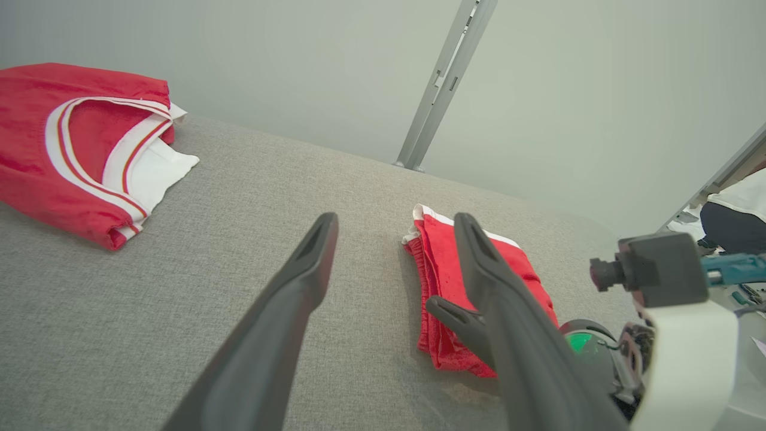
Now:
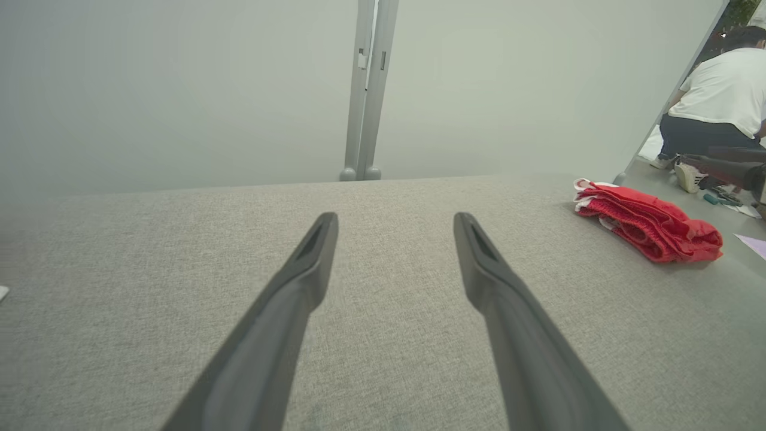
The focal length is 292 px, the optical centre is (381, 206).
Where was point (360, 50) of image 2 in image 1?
[438, 71]
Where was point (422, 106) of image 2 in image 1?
[475, 129]
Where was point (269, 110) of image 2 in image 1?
[353, 99]
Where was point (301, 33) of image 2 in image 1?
[396, 48]
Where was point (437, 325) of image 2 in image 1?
hidden
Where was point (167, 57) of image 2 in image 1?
[295, 41]
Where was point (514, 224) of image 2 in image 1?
[518, 231]
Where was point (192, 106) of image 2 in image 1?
[299, 81]
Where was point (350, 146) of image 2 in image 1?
[406, 145]
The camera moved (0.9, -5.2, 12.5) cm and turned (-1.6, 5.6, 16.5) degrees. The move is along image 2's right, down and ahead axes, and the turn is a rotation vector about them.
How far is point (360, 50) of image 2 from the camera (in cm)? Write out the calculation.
Same point in image 1: (438, 71)
Lens distortion: small
Corrected for the turn = (438, 71) rotated by (1.6, -5.6, -16.5) degrees = (368, 55)
Parallax in x = 368 - 360 = 8 px, too small to triangulate
Estimated depth: about 57.0 cm
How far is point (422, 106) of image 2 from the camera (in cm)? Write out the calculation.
Same point in image 1: (475, 129)
Lens distortion: small
Corrected for the turn = (475, 129) rotated by (1.6, -5.6, -16.5) degrees = (419, 103)
Parallax in x = 419 - 422 = -3 px, too small to triangulate
Estimated depth: about 68.3 cm
